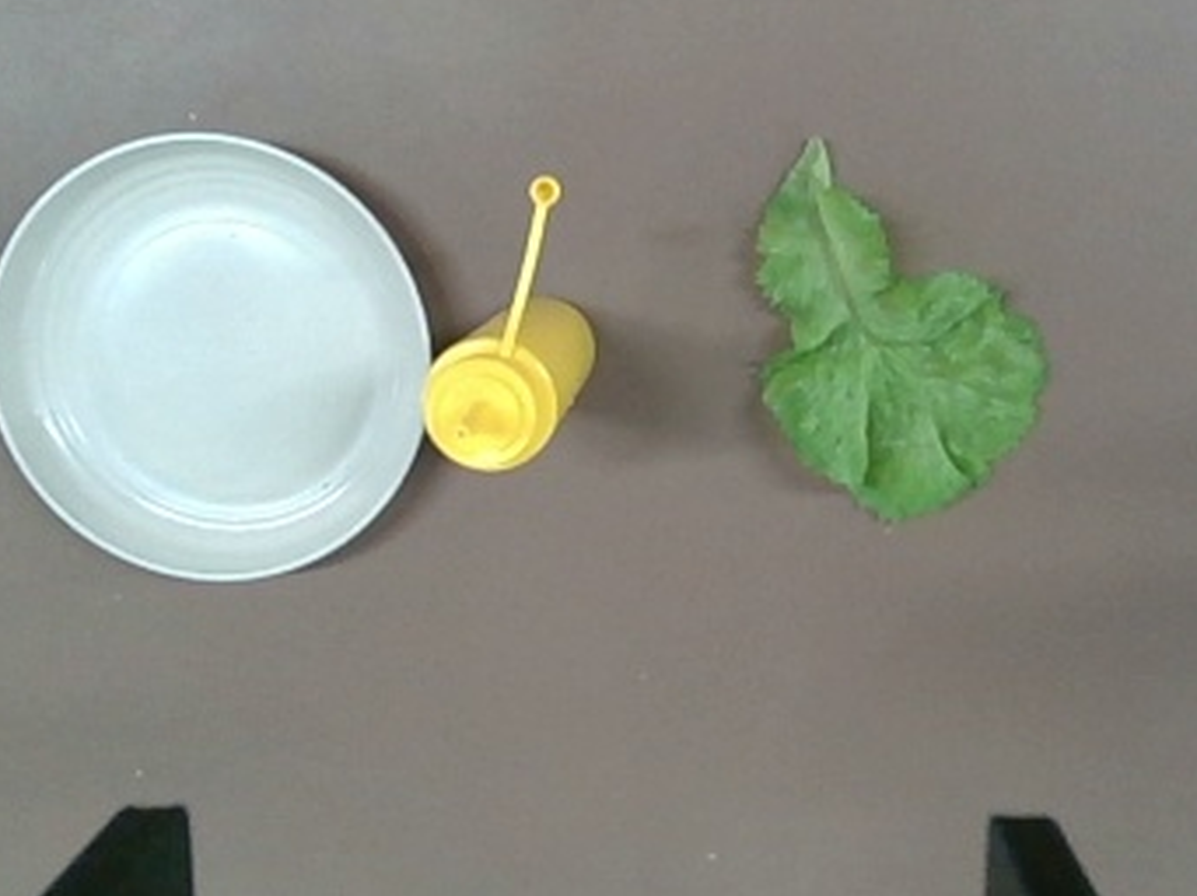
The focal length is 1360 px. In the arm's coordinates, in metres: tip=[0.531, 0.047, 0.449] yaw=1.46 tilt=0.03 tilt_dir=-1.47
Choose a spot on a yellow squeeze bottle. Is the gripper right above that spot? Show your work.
Yellow squeeze bottle: pixel (509, 383)
Where the gripper would land: (690, 364)
Gap right in the image ≈ -0.057 m
Gap up in the image ≈ 0.015 m
Image right, in the arm's axes = (cos(yaw), sin(yaw)) = (cos(1.46), sin(1.46)) = (0.111, 0.994)
Image up, in the arm's axes = (-sin(yaw), cos(yaw)) = (-0.994, 0.111)
Move = gap right × image right + gap up × image up = -0.057 × (0.111, 0.994) + 0.015 × (-0.994, 0.111) = (-0.021, -0.055) m
New position = tip + move = (0.531, 0.047) + (-0.021, -0.055) = (0.510, -0.008) m
Length of the move = √((-0.021)² + (-0.055)²) = 0.059 m
Lined up (within 0.02 m)? 0.059 ≥ 0.02, so no
